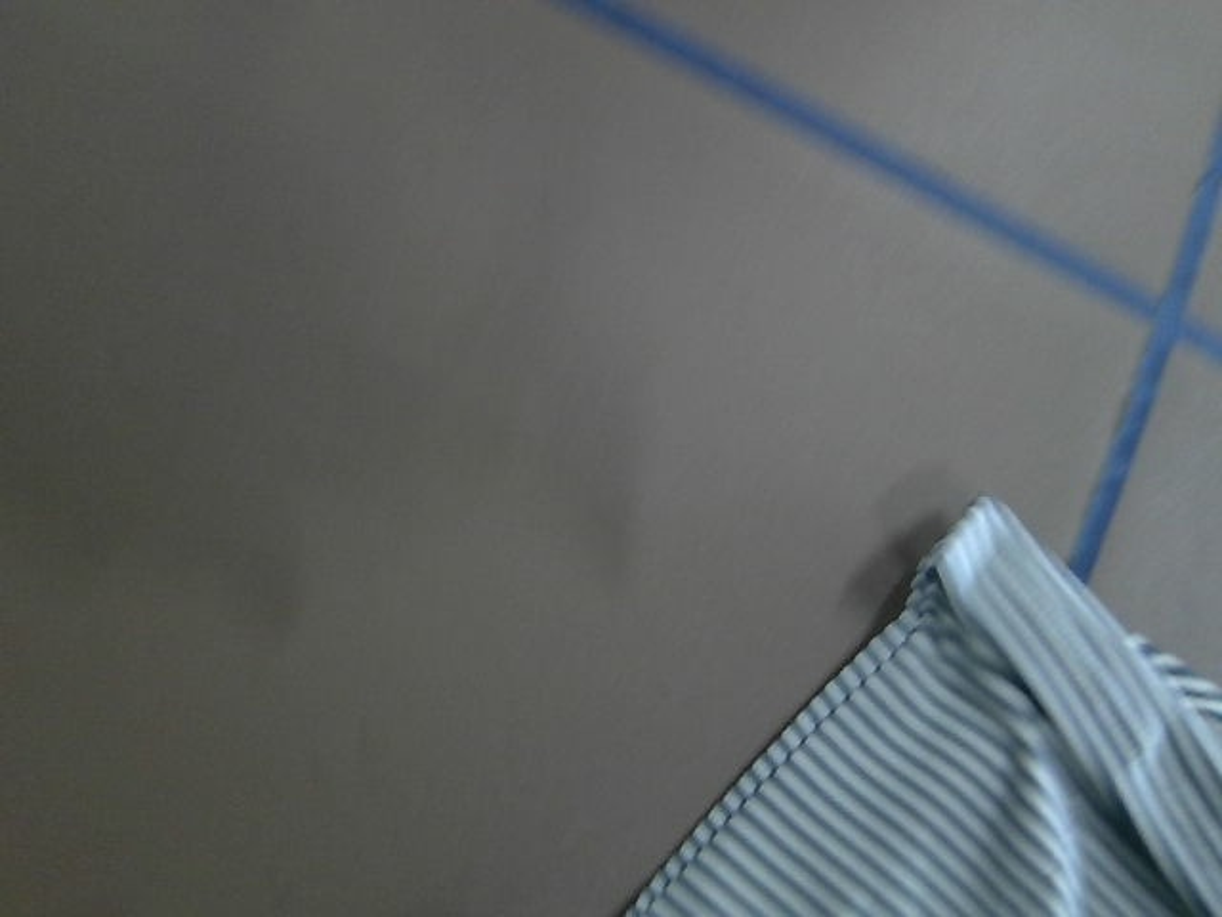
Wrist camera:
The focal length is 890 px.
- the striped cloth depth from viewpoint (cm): 26.7
